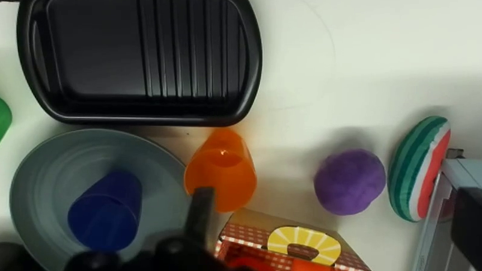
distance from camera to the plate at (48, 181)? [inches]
21.9 in.
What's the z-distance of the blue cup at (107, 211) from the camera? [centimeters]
47.6 cm.
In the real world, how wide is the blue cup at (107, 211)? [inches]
3.7 in.
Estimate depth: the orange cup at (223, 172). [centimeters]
52.6 cm.
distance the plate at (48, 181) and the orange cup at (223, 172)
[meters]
0.225 m.
